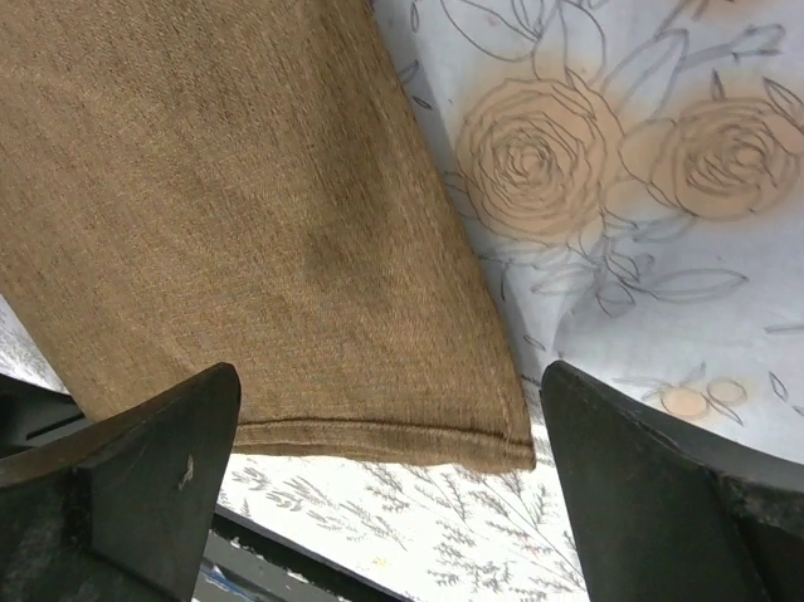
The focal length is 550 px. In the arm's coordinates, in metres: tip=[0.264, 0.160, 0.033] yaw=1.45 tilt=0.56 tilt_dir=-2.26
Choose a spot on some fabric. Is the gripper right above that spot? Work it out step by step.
Fabric: at (166, 152)
Going straight down, the gripper lands at: (428, 326)
Offset right in the picture ≈ -0.098 m
Offset up in the picture ≈ 0.041 m
Picture right, in the arm's axes = (cos(yaw), sin(yaw)) = (cos(1.45), sin(1.45)) = (0.121, 0.993)
Picture up, in the arm's axes = (-sin(yaw), cos(yaw)) = (-0.993, 0.121)
Move = offset right * picture right + offset up * picture up = -0.098 * (0.121, 0.993) + 0.041 * (-0.993, 0.121) = (-0.053, -0.092) m
Target = tip + move = (0.264, 0.160) + (-0.053, -0.092) = (0.211, 0.068) m
Distance to move = sqrt((-0.053)^2 + (-0.092)^2) = 0.106 m
Lined up (within 0.02 m)? 0.106 >= 0.02, so no
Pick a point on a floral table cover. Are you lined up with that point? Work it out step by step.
Floral table cover: at (675, 143)
Going straight down, the gripper lands at: (428, 326)
Offset right in the picture ≈ 0.054 m
Offset up in the picture ≈ 0.062 m
Picture right, in the arm's axes = (cos(yaw), sin(yaw)) = (cos(1.45), sin(1.45)) = (0.121, 0.993)
Picture up, in the arm's axes = (-sin(yaw), cos(yaw)) = (-0.993, 0.121)
Move = offset right * picture right + offset up * picture up = 0.054 * (0.121, 0.993) + 0.062 * (-0.993, 0.121) = (-0.055, 0.061) m
Target = tip + move = (0.264, 0.160) + (-0.055, 0.061) = (0.209, 0.221) m
Distance to move = sqrt((-0.055)^2 + 0.061^2) = 0.082 m
Lined up (within 0.02 m)? 0.082 >= 0.02, so no
